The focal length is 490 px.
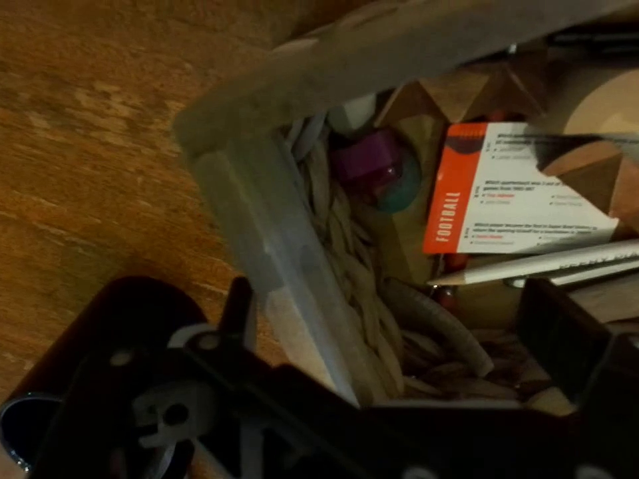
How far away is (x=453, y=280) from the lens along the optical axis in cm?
26.1

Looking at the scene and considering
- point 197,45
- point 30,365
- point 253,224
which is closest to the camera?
point 253,224

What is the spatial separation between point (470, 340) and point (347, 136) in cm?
12.6

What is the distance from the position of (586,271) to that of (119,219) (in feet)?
0.817

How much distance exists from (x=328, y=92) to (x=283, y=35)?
0.408 feet

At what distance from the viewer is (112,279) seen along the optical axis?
0.302 m

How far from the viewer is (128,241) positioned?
285 millimetres

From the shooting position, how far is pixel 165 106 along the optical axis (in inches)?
9.48

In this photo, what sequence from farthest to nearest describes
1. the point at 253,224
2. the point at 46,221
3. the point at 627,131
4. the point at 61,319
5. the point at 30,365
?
the point at 30,365
the point at 61,319
the point at 46,221
the point at 627,131
the point at 253,224

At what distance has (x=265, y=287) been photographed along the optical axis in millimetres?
145

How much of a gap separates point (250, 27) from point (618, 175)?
167 mm

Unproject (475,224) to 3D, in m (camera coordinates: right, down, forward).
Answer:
(0.077, -0.007, 0.245)

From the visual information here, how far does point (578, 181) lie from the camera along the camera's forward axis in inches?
8.49

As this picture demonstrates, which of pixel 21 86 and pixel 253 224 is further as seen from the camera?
pixel 21 86

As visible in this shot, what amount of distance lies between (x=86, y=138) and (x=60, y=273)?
100mm

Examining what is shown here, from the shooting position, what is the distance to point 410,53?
102mm

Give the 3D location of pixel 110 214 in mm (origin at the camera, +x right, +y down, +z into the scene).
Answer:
(-121, -14, 277)

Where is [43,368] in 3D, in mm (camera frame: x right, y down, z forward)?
(-138, 64, 237)

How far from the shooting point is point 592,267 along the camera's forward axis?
24.4cm

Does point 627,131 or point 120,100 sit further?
point 120,100

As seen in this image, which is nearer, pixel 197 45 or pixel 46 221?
pixel 197 45

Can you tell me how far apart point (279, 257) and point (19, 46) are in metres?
0.193

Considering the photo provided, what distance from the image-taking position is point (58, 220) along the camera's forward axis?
28.4 cm
